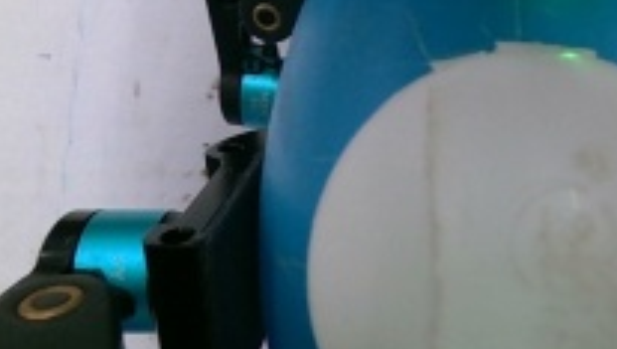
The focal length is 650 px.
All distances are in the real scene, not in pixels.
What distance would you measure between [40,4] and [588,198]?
0.273m

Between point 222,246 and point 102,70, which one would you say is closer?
point 222,246

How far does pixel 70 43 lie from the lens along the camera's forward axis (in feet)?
0.912

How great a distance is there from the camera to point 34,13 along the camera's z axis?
0.281 meters

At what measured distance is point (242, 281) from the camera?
89 millimetres

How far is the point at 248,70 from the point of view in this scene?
0.154 meters

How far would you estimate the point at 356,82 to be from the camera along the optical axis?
76 millimetres

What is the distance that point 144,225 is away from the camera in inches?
3.55

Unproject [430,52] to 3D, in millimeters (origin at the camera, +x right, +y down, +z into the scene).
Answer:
(14, -14, 72)

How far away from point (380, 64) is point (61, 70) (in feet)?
0.759

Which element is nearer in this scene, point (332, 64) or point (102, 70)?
point (332, 64)

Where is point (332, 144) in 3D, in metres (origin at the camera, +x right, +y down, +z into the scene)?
(0.003, -0.004, 0.077)

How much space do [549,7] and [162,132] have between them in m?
0.218

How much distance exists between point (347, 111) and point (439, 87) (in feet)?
0.060

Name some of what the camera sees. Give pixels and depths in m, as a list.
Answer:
- white cap [538, 281]: 0.051 m

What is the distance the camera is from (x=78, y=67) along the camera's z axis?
0.909 ft

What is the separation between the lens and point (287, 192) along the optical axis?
83 mm

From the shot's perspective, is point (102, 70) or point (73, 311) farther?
point (102, 70)
